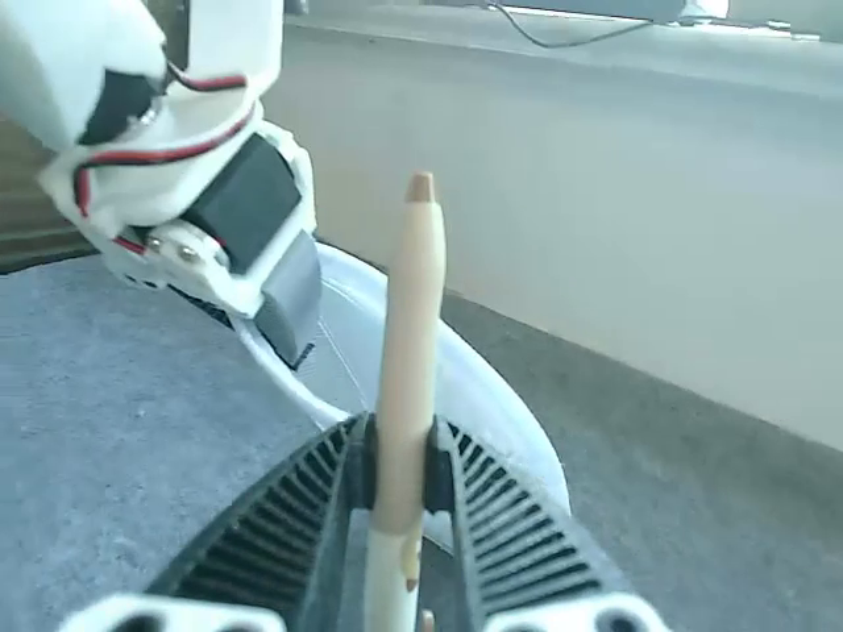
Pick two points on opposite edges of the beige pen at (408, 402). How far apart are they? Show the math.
Physical size ≈ 1.2 cm
Endpoints: (378, 400), (433, 405)
Size in pixels = √((433 − 378)² + (405 − 400)²) = 55 px
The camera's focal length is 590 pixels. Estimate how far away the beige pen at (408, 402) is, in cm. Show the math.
Distance from the camera = focal length × physical size ÷ size in pixels = 590 × 1.2 ÷ 55 = 12.9 cm
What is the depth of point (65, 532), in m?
0.33
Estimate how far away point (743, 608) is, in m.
0.32
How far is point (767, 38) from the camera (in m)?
0.38
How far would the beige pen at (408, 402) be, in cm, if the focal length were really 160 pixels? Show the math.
Distance from the camera = focal length × physical size ÷ size in pixels = 160 × 1.2 ÷ 55 = 3.5 cm
